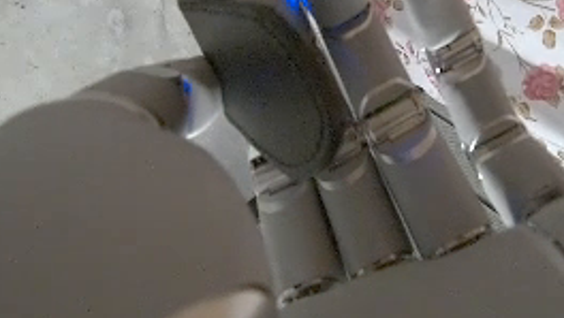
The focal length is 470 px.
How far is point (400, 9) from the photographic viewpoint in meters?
0.71

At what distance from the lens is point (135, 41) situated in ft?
3.07

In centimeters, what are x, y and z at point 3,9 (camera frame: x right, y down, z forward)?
(-41.2, -20.7, 75.8)

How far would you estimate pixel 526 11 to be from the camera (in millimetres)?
535

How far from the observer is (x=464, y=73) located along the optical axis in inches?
4.98

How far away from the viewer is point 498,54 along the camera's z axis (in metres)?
0.61

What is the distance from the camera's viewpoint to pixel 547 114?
0.57 meters

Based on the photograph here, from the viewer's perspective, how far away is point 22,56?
814 millimetres

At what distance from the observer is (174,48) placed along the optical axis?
1.00 meters

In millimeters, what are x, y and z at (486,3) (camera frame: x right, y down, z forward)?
(262, -183, 578)

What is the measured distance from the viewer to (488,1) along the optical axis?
574 millimetres
